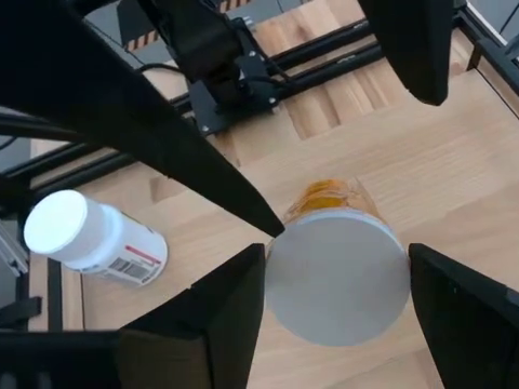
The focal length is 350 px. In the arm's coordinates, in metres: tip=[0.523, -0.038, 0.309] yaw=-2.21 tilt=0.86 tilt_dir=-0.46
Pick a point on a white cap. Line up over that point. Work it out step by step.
White cap: pixel (64, 226)
Going straight down, the gripper lands at: (341, 256)
Error right in the picture ≈ -0.178 m
Error up in the picture ≈ 0.050 m
Picture right, in the arm's axes = (cos(yaw), sin(yaw)) = (cos(-2.21), sin(-2.21)) = (-0.597, -0.803)
Picture up, in the arm's axes = (-sin(yaw), cos(yaw)) = (0.803, -0.597)
Move = error right · picture right + error up · picture up = -0.178 · (-0.597, -0.803) + 0.050 · (0.803, -0.597) = (0.146, 0.113) m
New position = tip + move = (0.523, -0.038) + (0.146, 0.113) = (0.669, 0.075) m
Length of the move = √(0.146² + 0.113²) = 0.185 m
Lined up before the move (within 0.02 m)? 0.185 ≥ 0.02, so no
